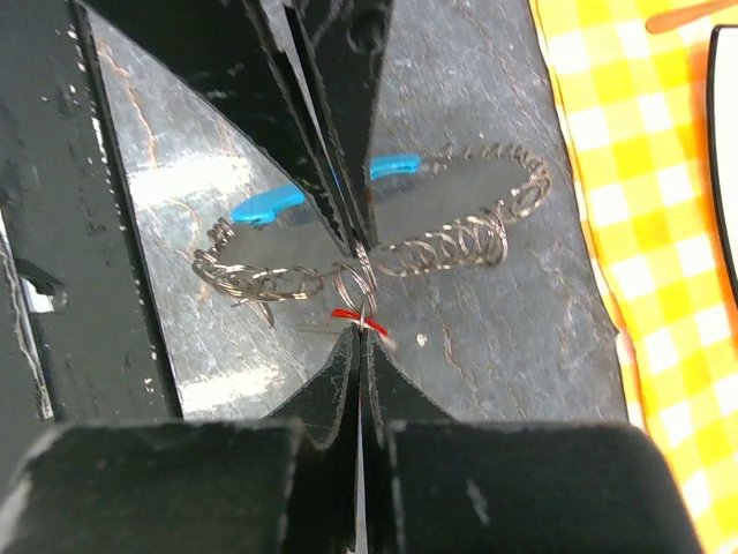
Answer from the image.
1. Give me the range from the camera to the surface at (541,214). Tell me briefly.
About 29.2 cm from the camera.
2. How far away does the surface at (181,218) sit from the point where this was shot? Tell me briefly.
I'd say 26.4 cm.
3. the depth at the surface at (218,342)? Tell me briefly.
Its depth is about 26.6 cm.
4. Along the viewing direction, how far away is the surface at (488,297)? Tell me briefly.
I'd estimate 28.7 cm.
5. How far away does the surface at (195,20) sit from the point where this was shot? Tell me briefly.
Close to 6.7 cm.
